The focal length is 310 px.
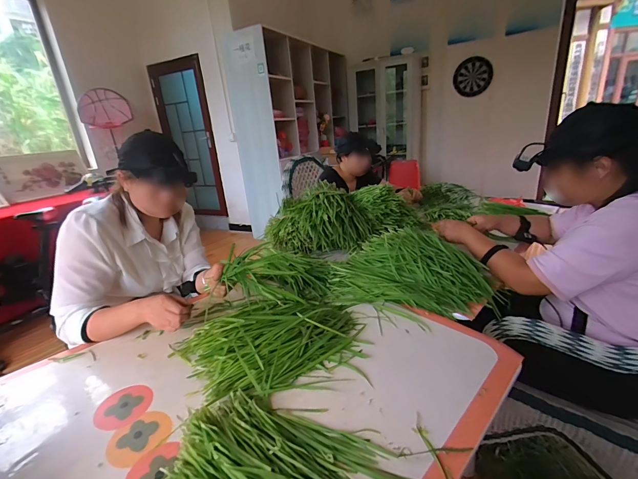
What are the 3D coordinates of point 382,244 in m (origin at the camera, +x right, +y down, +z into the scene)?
(0.200, 0.015, 0.986)

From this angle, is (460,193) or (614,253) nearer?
(614,253)

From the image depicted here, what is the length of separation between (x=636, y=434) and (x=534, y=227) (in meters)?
0.694

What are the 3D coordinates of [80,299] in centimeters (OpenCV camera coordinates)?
(-59.0, 14.8, 77.6)

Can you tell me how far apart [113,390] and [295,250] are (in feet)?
2.207

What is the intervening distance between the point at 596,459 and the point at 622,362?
33.1cm

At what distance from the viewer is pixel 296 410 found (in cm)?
53.7

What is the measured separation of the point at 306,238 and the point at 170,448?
2.380ft

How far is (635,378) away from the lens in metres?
0.780

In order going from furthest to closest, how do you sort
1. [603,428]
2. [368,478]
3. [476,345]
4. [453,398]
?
[603,428] → [476,345] → [453,398] → [368,478]

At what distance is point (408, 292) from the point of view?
0.811 metres

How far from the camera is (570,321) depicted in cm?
90.0

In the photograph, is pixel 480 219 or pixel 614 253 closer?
pixel 614 253

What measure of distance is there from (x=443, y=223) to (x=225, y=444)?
918mm

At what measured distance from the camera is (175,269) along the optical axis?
99.7 cm

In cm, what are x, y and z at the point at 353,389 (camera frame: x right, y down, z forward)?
(6.3, 27.4, 57.4)

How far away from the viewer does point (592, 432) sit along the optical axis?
83.9 cm

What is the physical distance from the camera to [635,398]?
813 mm

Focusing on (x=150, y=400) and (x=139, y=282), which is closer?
(x=150, y=400)

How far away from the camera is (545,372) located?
89.2 centimetres

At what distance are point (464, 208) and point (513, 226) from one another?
289 mm

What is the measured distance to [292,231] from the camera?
1104 mm

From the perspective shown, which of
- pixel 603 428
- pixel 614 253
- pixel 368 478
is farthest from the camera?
pixel 603 428
